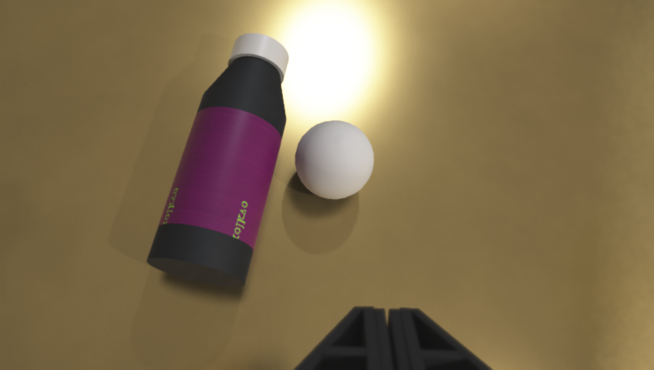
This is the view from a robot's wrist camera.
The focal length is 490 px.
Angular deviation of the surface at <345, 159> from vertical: 67°
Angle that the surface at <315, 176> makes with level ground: 63°
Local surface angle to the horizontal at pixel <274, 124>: 52°
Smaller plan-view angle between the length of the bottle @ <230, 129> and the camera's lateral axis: 79°
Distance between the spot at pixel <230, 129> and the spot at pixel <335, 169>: 5.1 centimeters
